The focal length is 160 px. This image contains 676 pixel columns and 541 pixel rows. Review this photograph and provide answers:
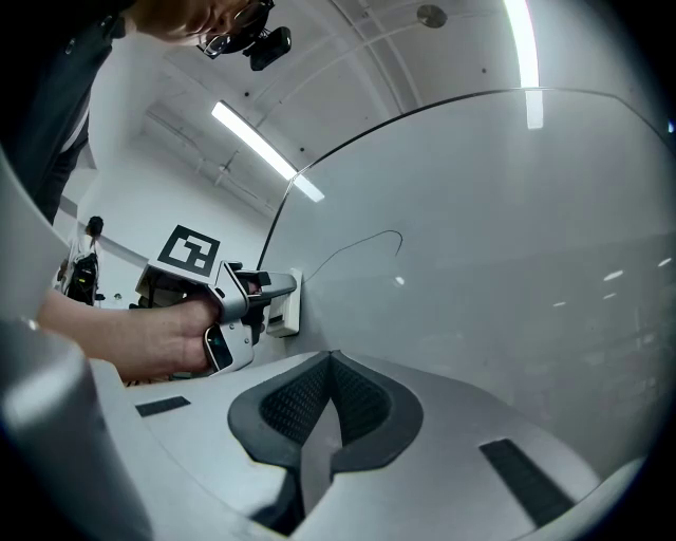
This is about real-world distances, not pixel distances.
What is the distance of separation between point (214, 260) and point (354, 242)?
19.1 centimetres

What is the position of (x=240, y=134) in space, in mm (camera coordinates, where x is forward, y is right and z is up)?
(1318, -1098, 1521)

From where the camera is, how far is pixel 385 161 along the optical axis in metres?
0.290

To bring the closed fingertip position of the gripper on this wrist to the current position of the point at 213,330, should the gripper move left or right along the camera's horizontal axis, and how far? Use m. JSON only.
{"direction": "left", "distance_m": 0.122}

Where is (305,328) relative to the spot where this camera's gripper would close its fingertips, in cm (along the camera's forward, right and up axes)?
(13.3, -4.3, -4.0)

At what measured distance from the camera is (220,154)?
5.927 ft

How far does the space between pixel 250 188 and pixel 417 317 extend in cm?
328.5

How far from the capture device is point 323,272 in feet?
0.871

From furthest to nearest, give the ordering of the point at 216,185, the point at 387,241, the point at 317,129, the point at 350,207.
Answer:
the point at 216,185, the point at 317,129, the point at 350,207, the point at 387,241

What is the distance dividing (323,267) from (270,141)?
279.1cm

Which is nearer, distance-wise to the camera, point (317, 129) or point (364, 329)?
point (364, 329)

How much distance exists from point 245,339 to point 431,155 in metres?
0.391

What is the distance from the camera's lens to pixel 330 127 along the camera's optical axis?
5.989 feet

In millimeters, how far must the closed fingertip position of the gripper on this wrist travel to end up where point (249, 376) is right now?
55

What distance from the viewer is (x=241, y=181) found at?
93.05 inches

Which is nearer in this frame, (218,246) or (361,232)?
(218,246)

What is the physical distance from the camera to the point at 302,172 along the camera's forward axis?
0.556m

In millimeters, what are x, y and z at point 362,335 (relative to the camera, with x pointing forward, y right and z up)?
(182, 31, -80)

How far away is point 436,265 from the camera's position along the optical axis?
0.161m

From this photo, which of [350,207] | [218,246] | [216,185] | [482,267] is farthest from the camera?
[216,185]

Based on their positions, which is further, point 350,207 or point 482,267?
point 350,207

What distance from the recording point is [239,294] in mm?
155

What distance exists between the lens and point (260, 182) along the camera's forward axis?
8.665 ft

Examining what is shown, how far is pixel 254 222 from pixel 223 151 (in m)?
1.451

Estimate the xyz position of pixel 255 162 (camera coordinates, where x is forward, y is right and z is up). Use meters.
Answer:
(2.184, -1.364, 1.772)

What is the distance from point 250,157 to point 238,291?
9.685ft

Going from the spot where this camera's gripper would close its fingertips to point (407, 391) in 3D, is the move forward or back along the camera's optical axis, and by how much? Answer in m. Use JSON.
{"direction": "back", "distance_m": 0.049}
